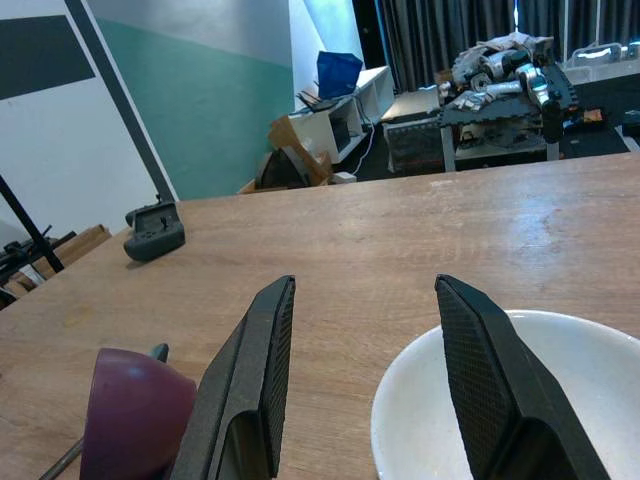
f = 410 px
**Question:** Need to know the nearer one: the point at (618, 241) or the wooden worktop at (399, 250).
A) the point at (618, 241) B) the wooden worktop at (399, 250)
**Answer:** A)

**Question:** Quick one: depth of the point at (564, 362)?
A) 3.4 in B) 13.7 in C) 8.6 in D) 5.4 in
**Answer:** C)

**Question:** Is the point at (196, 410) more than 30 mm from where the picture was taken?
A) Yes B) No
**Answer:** A)

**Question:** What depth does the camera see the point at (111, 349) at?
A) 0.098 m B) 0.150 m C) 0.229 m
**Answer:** C)

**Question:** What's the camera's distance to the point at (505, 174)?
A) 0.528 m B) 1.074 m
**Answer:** A)

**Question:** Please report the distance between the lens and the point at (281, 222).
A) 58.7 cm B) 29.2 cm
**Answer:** A)

